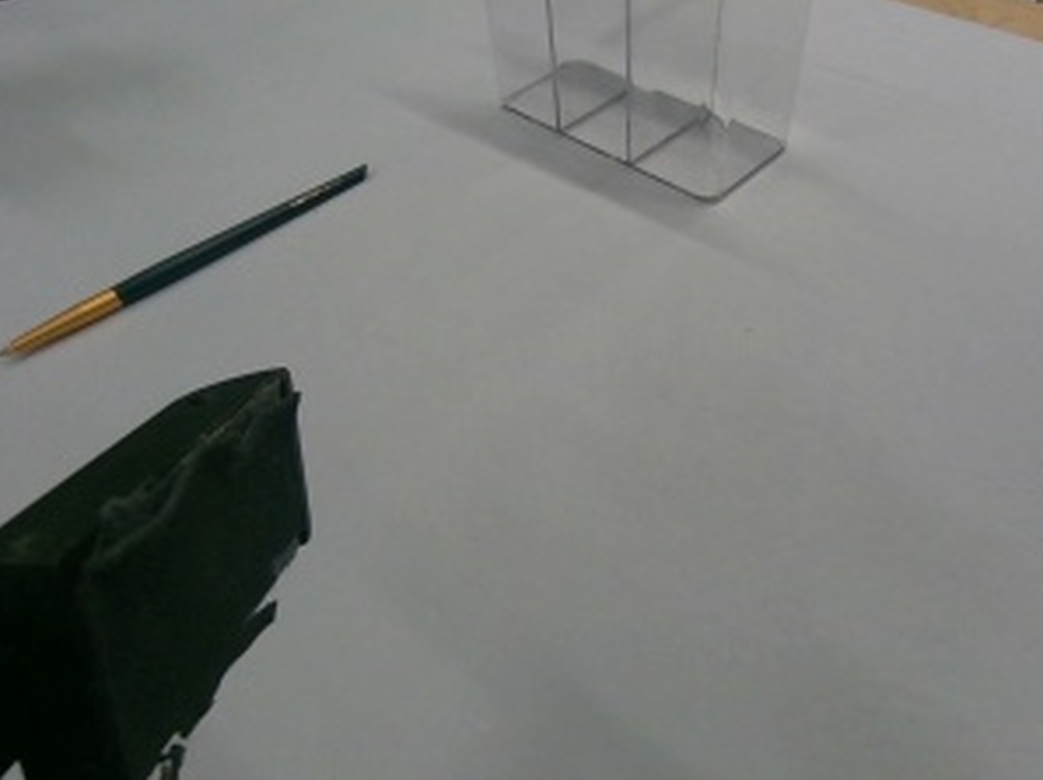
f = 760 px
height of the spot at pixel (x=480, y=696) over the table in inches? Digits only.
0.0
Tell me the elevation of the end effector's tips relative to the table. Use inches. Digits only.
3.8
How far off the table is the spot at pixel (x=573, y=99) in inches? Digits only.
0.8
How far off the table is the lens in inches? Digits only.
7.3
